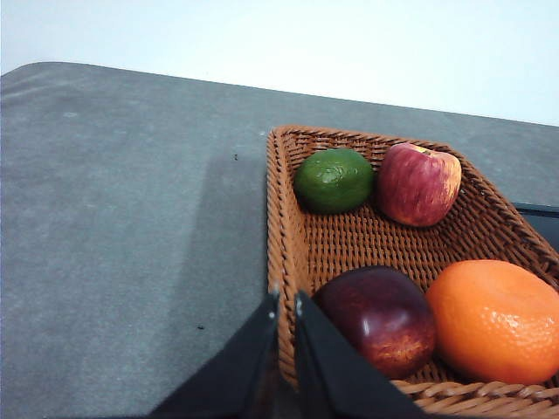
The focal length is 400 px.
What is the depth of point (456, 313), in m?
0.216
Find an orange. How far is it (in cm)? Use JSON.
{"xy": [495, 312], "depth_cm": 20.8}
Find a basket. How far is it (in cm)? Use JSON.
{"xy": [311, 246], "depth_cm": 32.3}
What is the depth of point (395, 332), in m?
0.191
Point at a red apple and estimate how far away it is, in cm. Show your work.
Location: (417, 187)
Opposite edges: (378, 176), (456, 196)
Size in the image = sqrt((456 - 378)**2 + (196 - 176)**2) = 81 px
Physical size ~ 6.7 cm
Distance from the camera = focal length * physical size / size in the image = 400 * 6.7 / 81 = 33.1 cm
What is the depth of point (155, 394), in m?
0.214
